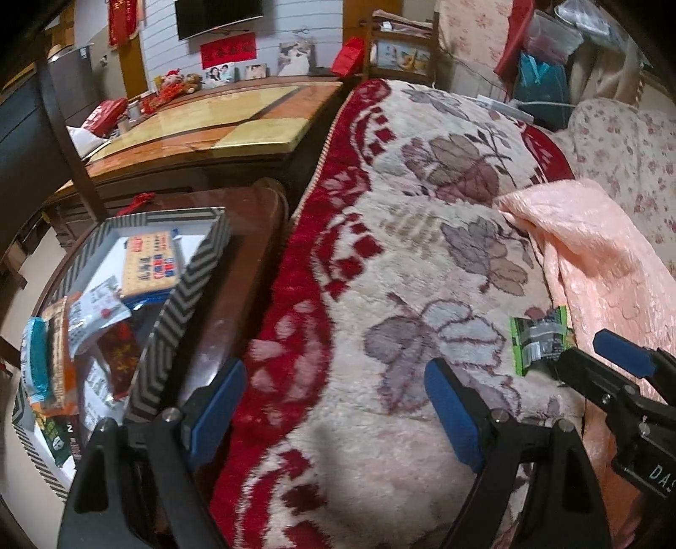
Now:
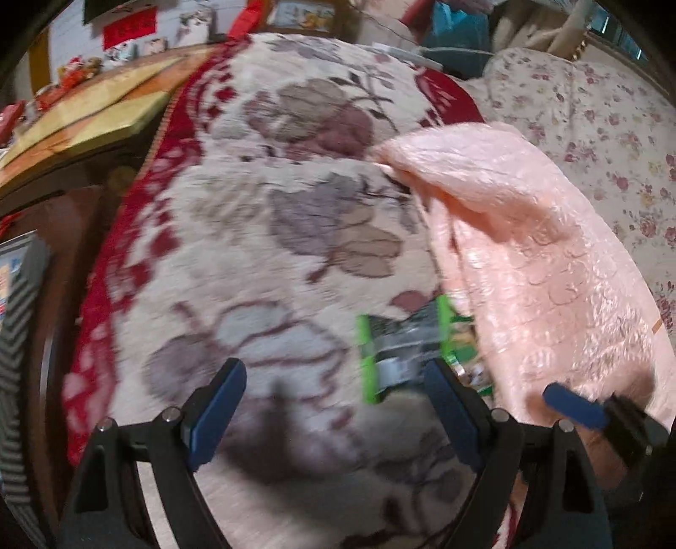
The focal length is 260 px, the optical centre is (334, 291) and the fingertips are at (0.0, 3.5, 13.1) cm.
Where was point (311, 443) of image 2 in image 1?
[493, 392]
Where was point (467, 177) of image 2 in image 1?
[572, 228]
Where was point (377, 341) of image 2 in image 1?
[525, 333]
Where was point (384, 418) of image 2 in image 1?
[529, 384]
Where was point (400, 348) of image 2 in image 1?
[540, 335]
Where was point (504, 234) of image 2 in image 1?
[593, 270]
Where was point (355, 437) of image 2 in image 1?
[516, 392]
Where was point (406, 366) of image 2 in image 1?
[545, 346]
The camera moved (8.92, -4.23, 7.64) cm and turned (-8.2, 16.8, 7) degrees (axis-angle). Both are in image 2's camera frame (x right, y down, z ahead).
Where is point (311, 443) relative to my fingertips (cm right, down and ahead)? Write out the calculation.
In image 1: (493, 392)
Lens distortion: significant, but it mostly cancels in the depth
Without the rotation = (493, 392) rotated by (8.2, -16.8, -7) degrees = (405, 329)
Disparity in y = 329 − 443 = -114 px
Pixels from centre = 329 − 291 = 38 px
Depth = (focal length × move down − pixels from centre × move ahead) / disparity = (260 × (-4.23) − 38 × 7.64) / (-114) = (-1099.8 − 290.32) / (-114) = -1390.12 / (-114) = 12.2 cm
Right of the camera ≈ -1.2 cm
Down from the camera ≈ 8.2 cm
From the fingertips = (right, down, depth) − fingertips = (-1.2, 8.2, 12.2) − (0.0, 3.5, 13.1) = (-1.2, 4.7, -0.9) cm
If I closed now, would that point be between the fingertips? no
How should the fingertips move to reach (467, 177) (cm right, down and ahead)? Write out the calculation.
In image 1: (572, 228)
Lens distortion: too large to triangulate
Depth ≈ 18.9 cm
Right of the camera ≈ 11.6 cm
Down from the camera ≈ -9.9 cm
From the fingertips = (right, down, depth) − fingertips = (11.6, -9.9, 18.9) − (0.0, 3.5, 13.1) = (11.6, -13.4, 5.8) cm
If I closed now, would that point be between the fingertips? no
